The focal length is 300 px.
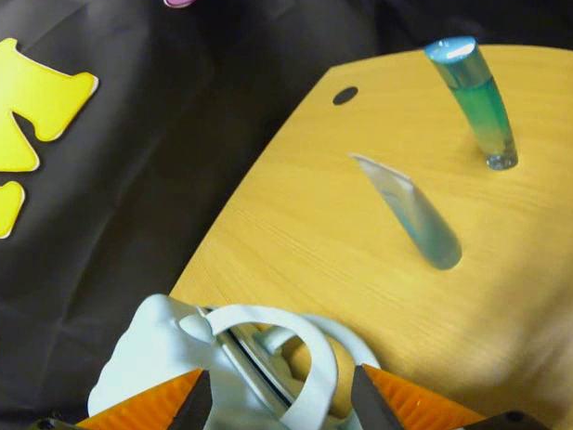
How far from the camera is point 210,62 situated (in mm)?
471

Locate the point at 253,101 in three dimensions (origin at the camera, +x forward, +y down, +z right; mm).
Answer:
(542, -253, -62)

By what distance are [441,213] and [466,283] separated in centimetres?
8.3

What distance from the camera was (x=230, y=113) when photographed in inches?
20.57

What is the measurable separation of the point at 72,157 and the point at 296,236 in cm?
39.0

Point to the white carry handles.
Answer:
(309, 375)

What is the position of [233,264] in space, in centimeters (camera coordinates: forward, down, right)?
(44.0, 8.4, -8.1)

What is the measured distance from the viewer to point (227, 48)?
479 mm

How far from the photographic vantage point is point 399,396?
0.093m

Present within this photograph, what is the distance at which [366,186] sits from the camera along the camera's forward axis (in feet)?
1.136

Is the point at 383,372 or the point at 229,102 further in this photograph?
the point at 229,102

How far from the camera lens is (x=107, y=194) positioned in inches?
17.16

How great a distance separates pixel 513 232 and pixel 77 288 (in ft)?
2.074

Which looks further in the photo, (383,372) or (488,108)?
(488,108)

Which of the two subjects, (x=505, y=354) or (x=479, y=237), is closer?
(x=505, y=354)

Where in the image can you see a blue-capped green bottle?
(480,105)

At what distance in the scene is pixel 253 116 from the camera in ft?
1.802

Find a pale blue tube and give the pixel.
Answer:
(414, 213)

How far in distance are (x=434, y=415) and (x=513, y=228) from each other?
0.646 ft

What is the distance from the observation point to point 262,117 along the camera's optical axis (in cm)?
56.0
